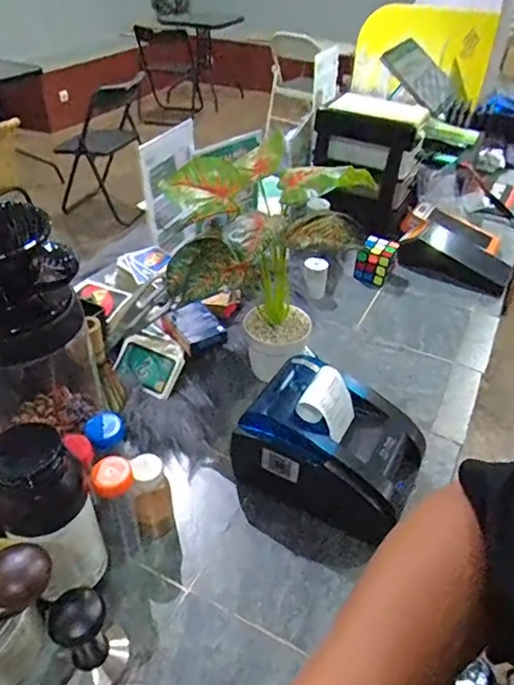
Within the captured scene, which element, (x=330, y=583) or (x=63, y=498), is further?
(x=330, y=583)

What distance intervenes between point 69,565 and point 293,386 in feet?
0.857

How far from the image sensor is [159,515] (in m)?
0.527

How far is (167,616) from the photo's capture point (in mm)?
471

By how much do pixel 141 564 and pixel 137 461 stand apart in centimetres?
10.3

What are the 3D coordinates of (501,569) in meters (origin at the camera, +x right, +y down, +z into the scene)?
(0.133, 0.123, 0.288)

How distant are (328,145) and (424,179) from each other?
20.3 centimetres

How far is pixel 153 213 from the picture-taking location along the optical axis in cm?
83.9

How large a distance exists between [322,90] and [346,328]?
2.818ft

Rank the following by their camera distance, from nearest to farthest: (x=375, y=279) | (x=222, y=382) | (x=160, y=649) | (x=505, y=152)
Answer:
(x=160, y=649) < (x=222, y=382) < (x=375, y=279) < (x=505, y=152)

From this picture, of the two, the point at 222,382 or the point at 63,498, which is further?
the point at 222,382

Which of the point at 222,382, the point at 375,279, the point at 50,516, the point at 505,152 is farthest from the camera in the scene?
the point at 505,152

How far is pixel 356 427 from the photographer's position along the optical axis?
55.7 centimetres

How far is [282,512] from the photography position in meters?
0.548

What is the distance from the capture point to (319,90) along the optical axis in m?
1.379

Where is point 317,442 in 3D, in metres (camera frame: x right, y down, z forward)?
(0.058, 0.096, 0.509)

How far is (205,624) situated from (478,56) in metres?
1.575

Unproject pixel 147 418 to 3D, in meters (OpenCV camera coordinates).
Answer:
(-0.127, 0.088, 0.613)

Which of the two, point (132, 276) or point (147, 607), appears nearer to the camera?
point (147, 607)

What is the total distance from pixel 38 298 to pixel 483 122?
1230mm

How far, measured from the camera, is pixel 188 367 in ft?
2.243

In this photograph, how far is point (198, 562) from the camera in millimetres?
511

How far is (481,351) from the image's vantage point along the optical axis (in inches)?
30.16
